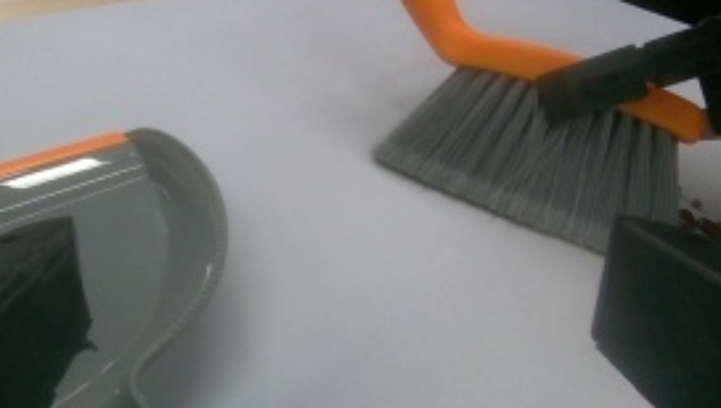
- For this image, determine the depth of the point at 719,223.
- 31.2 centimeters
- Need depth of the point at 237,6 from the camera.
- 42.8 centimeters
- How far into the scene is the point at 64,348, counting from the camera?
- 7.9 centimeters
